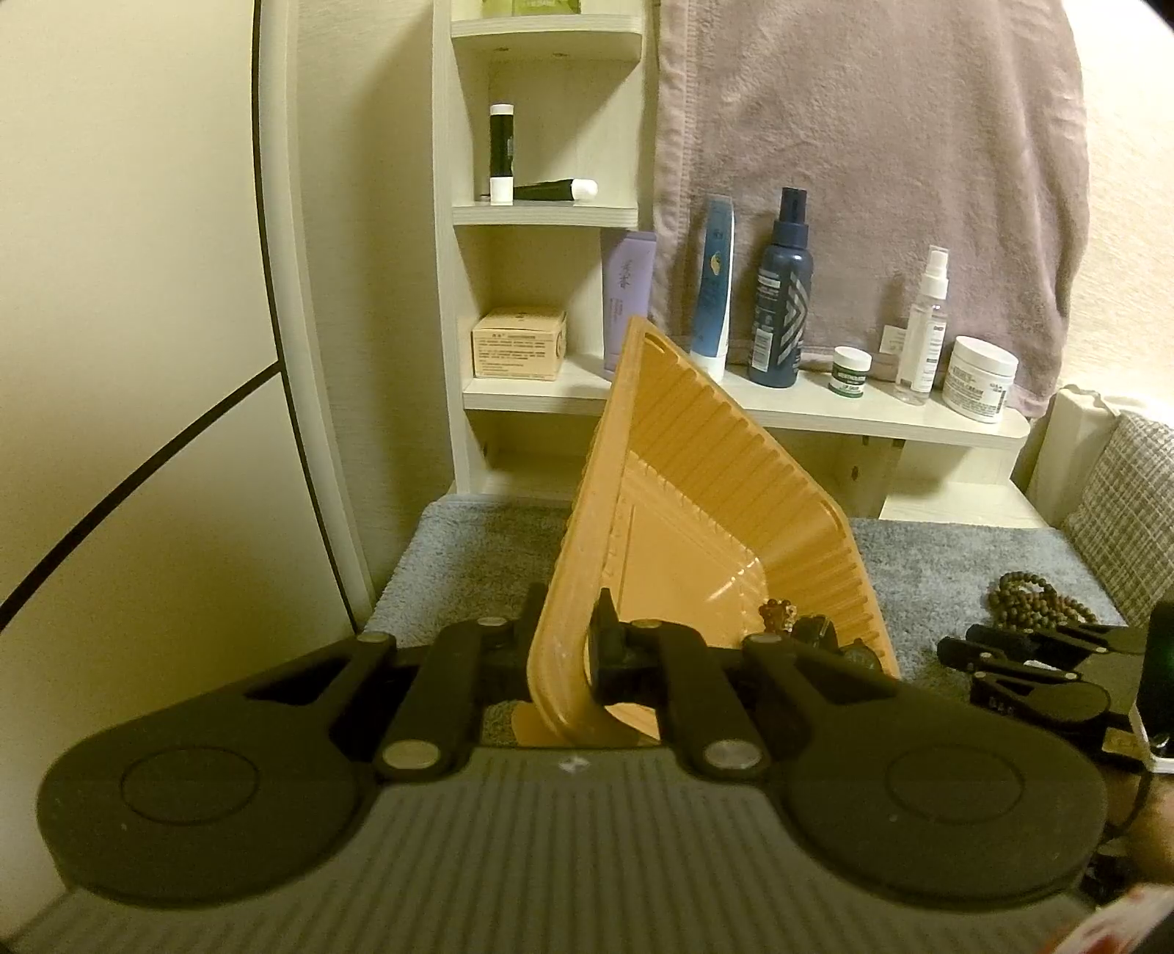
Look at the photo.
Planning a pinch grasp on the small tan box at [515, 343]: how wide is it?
2.7 inches
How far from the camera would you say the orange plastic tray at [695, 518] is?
14.1 inches
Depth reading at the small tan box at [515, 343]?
15.4 inches
